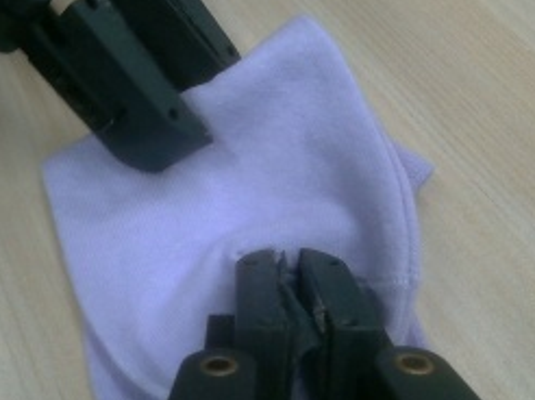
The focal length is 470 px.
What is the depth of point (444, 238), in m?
0.128
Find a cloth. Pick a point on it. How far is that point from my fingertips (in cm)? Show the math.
Where the fingertips would meet: pixel (280, 283), depth ≈ 11.2 cm
Cloth: pixel (262, 181), depth ≈ 10.5 cm
Ahead = object depth - fingertip depth = 10.5 - 11.2 = -0.7 cm
Right of the fingertips ≈ -0.5 cm
Down from the fingertips ≈ -2.3 cm
Distance = √(ahead² + right² + down²) = √((-0.7)² + (-0.5)² + (-2.3)²) = 2.5 cm
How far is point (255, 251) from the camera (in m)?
0.098
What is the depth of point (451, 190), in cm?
13.4
